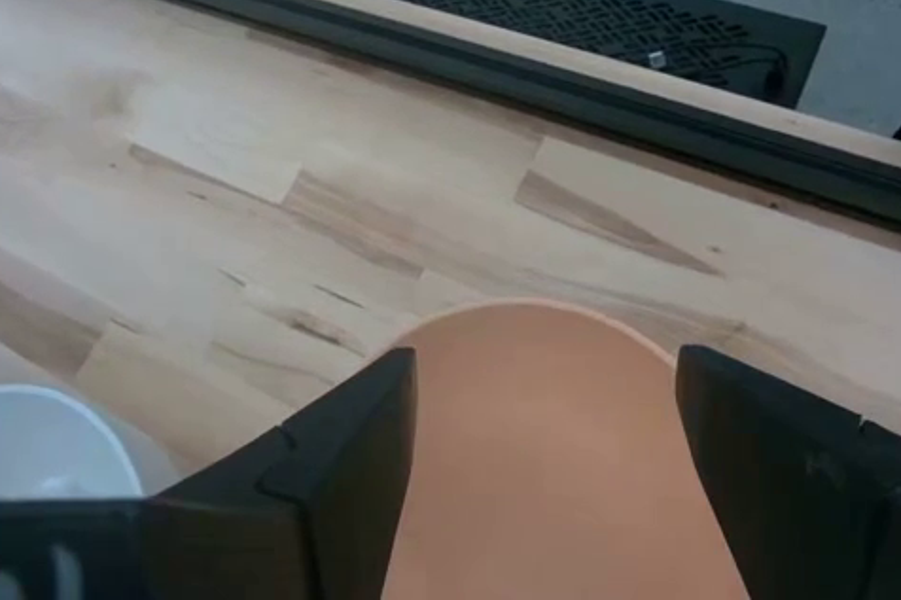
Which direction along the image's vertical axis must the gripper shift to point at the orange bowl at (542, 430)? down
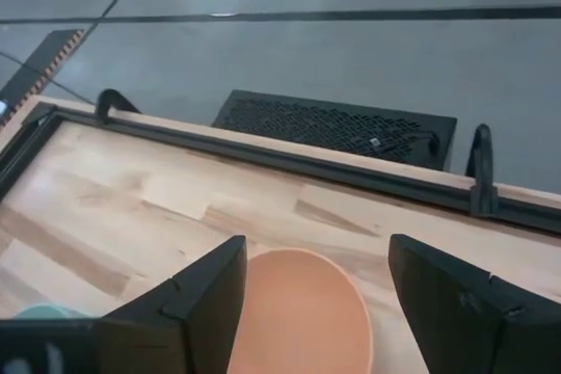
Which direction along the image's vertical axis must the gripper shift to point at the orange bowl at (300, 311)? down
